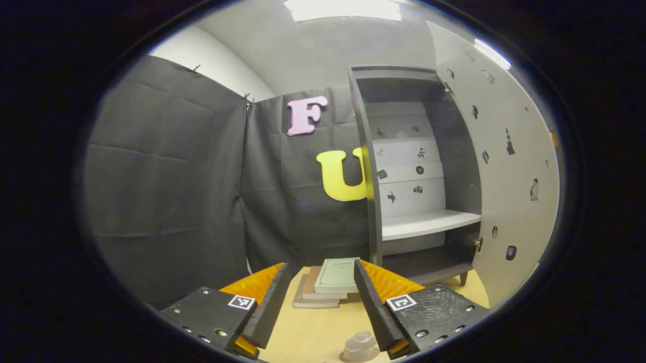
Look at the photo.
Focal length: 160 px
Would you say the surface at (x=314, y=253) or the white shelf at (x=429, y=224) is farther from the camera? the surface at (x=314, y=253)
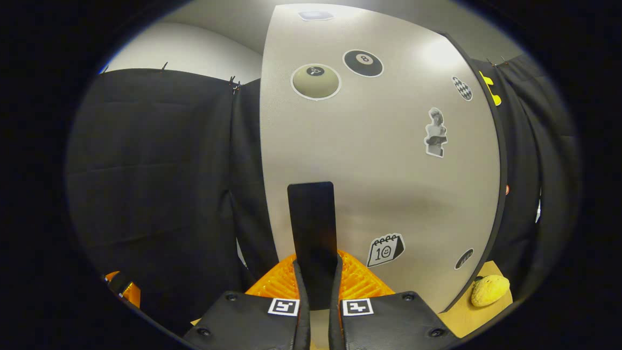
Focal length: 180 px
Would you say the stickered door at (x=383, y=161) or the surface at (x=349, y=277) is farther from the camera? the stickered door at (x=383, y=161)
